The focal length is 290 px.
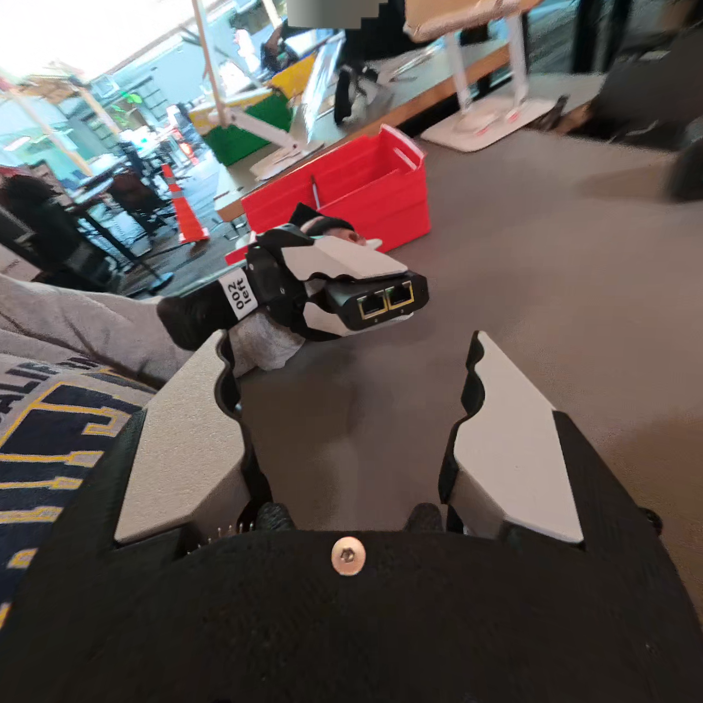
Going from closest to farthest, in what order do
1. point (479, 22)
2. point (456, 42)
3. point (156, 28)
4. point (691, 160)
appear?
point (691, 160)
point (479, 22)
point (456, 42)
point (156, 28)

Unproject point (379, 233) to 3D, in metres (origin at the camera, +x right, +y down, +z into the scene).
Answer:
(0.039, -0.162, 0.407)

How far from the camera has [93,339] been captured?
315mm

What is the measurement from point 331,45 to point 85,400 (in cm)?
81.6

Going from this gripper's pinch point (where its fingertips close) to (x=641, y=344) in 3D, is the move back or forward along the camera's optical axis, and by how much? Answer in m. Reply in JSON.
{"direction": "forward", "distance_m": 0.072}

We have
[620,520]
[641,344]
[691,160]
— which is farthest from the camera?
[691,160]

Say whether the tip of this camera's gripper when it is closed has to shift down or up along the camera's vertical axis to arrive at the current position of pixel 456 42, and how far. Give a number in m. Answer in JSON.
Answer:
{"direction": "up", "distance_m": 0.566}

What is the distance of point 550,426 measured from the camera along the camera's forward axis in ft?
0.261

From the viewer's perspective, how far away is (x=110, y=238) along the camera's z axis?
9.445ft

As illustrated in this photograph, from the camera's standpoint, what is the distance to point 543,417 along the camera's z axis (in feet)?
0.270

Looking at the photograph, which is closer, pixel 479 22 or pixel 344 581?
pixel 344 581

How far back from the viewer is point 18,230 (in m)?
1.690

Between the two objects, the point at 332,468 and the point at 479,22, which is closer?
the point at 332,468

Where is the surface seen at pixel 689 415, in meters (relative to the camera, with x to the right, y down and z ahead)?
(0.216, 0.041, 0.188)

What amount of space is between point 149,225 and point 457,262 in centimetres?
484.1

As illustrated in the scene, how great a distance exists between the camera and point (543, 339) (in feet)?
0.848

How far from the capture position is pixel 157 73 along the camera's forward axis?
14.442 feet

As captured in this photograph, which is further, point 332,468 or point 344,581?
point 332,468

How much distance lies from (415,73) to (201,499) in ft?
3.544

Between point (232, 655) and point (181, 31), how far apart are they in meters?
6.391

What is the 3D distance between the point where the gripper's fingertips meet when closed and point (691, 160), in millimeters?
362

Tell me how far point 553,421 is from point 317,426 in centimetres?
23.6

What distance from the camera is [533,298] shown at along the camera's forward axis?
28.8 centimetres

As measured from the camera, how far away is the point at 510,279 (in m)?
0.315

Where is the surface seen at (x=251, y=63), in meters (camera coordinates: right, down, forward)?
(-1.403, -4.039, 4.131)

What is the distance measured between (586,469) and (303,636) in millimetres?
68

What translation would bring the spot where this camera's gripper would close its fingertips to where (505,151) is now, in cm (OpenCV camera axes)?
(25.4, -31.7, 33.4)
